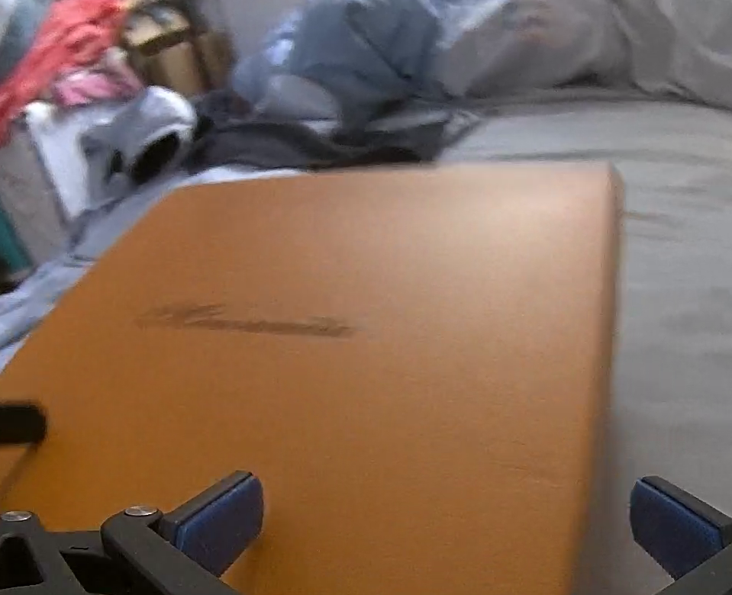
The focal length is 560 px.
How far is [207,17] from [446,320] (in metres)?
1.805

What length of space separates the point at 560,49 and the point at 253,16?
3.630ft

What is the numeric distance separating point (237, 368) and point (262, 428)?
3.0cm

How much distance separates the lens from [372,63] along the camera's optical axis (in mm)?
908

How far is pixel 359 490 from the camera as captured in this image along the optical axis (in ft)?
0.446

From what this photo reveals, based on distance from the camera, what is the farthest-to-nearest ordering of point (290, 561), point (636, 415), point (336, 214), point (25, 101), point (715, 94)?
point (25, 101)
point (715, 94)
point (636, 415)
point (336, 214)
point (290, 561)

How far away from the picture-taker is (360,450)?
0.145 metres

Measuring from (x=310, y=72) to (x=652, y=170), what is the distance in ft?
1.892

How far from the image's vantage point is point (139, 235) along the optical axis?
290 mm

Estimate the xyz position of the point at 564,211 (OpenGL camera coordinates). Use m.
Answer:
(0.074, 0.033, -0.206)

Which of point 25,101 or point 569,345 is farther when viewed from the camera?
point 25,101

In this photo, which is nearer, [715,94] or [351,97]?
[715,94]

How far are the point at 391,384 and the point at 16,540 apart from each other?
0.109 meters

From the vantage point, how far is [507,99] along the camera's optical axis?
87.1 cm

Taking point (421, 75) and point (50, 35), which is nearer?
point (421, 75)

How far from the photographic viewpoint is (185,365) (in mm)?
193

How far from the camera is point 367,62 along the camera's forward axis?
2.971ft

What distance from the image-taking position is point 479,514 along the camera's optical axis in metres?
0.122

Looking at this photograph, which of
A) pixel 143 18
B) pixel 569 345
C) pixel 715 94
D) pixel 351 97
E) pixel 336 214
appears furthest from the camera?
pixel 143 18

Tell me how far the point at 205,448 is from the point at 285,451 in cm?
2.7

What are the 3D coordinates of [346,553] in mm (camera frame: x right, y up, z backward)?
(-6, -59, -124)

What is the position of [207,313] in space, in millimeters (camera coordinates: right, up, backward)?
(-60, -5, -213)

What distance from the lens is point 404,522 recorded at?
126mm
